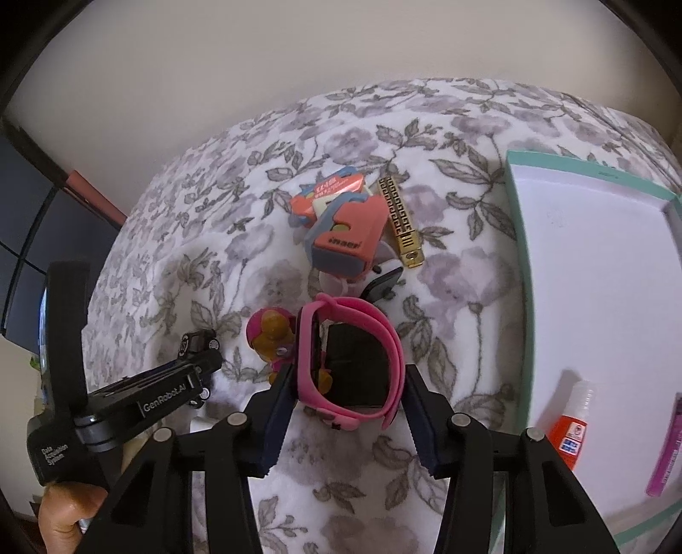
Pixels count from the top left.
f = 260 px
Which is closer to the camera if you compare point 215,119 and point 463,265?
point 463,265

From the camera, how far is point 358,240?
roughly 13.9 centimeters

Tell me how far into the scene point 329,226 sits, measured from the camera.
roughly 15.0 centimeters

